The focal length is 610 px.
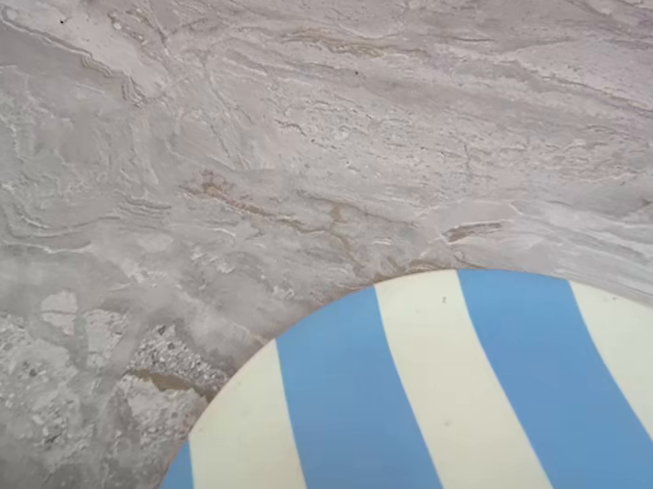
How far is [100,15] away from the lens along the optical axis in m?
0.32

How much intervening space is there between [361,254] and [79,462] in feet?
0.36

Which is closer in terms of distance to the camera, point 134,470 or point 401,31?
point 134,470

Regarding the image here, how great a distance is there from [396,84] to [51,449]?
207 mm

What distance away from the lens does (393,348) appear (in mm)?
192

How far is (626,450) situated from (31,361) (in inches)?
6.97

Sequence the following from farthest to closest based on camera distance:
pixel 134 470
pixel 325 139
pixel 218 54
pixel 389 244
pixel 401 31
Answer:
pixel 401 31, pixel 218 54, pixel 325 139, pixel 389 244, pixel 134 470

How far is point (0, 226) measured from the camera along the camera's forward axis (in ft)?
0.72

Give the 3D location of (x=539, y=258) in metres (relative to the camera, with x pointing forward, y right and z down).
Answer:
(0.228, 0.078, 0.005)

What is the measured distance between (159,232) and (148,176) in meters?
0.03

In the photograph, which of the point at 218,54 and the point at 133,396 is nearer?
the point at 133,396

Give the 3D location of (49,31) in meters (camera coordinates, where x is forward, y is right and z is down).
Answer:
(0.304, -0.138, -0.099)

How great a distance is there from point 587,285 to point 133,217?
167 millimetres

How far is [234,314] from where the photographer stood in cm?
20.3

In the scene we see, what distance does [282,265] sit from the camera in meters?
0.22

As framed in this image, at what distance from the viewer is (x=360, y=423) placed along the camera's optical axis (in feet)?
0.58

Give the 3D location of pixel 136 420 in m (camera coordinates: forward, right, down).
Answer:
(0.177, -0.055, 0.047)

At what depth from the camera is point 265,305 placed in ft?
0.68

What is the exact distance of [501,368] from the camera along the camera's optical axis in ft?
0.63

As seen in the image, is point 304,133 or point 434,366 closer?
point 434,366

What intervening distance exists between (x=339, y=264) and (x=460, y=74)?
0.439 ft

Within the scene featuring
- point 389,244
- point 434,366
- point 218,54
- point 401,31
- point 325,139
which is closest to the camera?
point 434,366

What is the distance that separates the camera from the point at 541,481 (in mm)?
170
